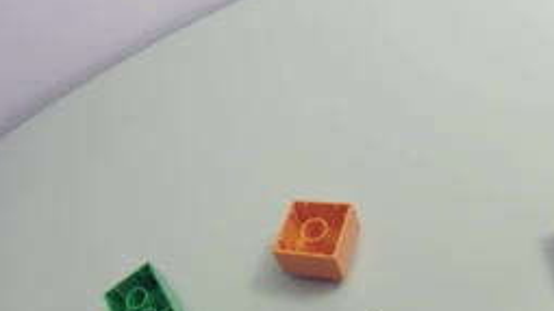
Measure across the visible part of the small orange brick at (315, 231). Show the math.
True span ~ 3.7 cm
Opposite edges: (312, 278), (317, 203)
Apparent span = sqrt((317 - 312)**2 + (278 - 203)**2) = 75 px
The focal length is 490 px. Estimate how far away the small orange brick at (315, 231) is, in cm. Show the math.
Distance = focal length * true span / apparent span = 490 * 3.7 / 75 = 24.2 cm
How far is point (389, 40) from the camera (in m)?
0.346
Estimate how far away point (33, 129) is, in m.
0.470
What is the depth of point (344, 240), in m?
0.223
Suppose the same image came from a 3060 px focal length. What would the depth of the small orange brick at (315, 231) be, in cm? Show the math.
Distance = focal length * true span / apparent span = 3060 * 3.7 / 75 = 151.0 cm
